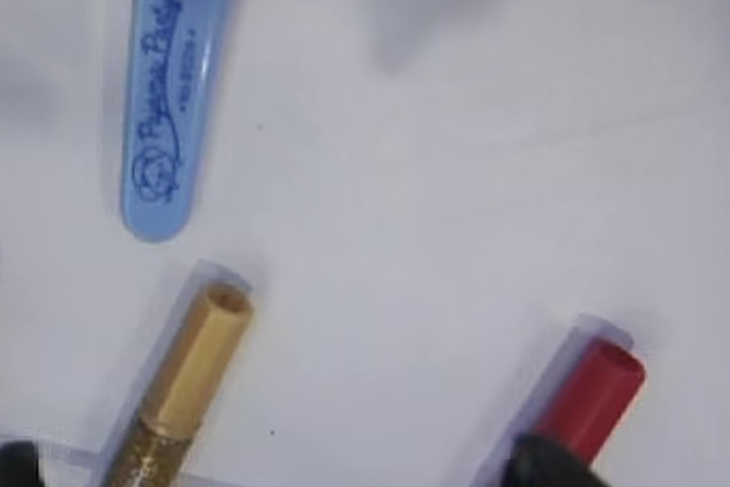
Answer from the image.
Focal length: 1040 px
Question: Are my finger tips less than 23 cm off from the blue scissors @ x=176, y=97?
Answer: yep

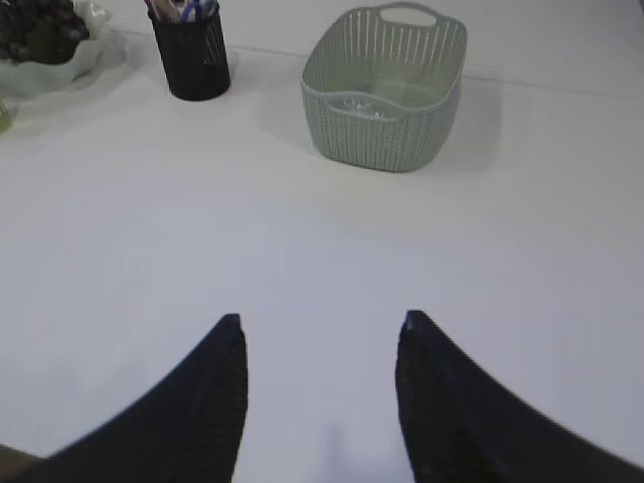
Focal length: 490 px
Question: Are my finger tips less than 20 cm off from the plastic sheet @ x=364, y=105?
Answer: nope

